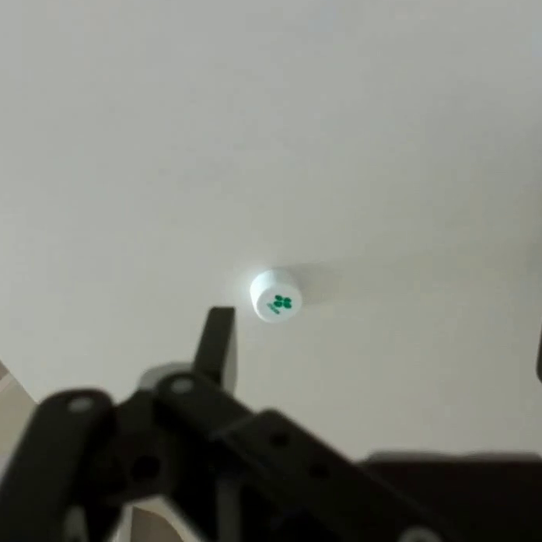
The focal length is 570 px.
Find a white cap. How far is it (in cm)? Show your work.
Position in the image: (274, 291)
Endpoints: (264, 272), (286, 320)
Size in pixels = sqrt((286 - 264)^2 + (320 - 272)^2) = 53 px
True size: about 3.2 cm
Distance from the camera = focal length * true size / size in pixels = 570 * 3.2 / 53 = 34.4 cm
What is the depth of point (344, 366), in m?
0.40
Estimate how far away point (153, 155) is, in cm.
29.3
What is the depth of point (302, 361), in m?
0.39
